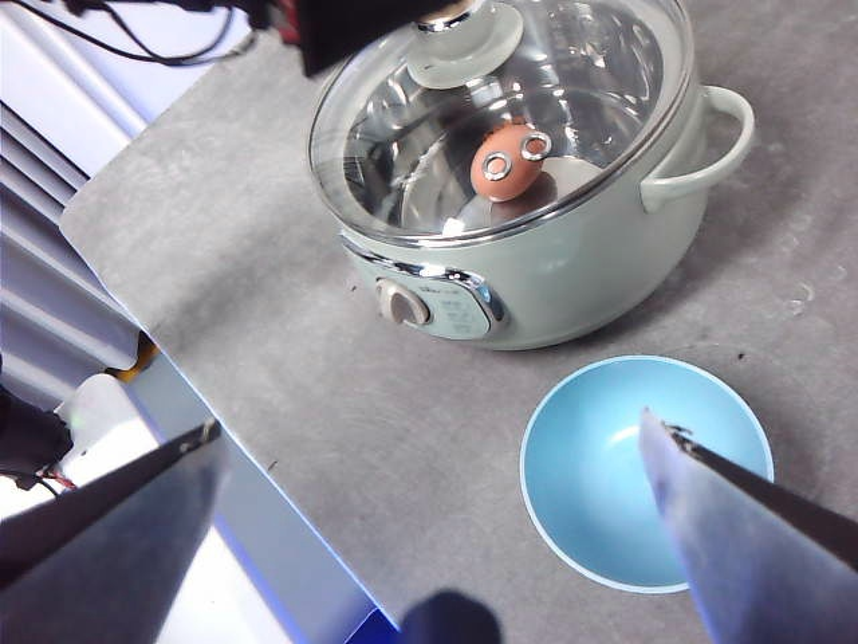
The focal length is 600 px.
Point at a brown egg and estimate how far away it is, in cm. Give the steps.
Location: (502, 173)
Opposite edges: (489, 199), (526, 126)
Size in the image = sqrt((526 - 489)^2 + (199 - 126)^2) = 82 px
Actual size ≈ 4.5 cm
Distance = focal length * actual size / size in the image = 600 * 4.5 / 82 = 32.9 cm
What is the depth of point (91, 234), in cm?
72.3
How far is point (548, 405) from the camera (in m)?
0.339
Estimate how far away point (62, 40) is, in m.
1.274
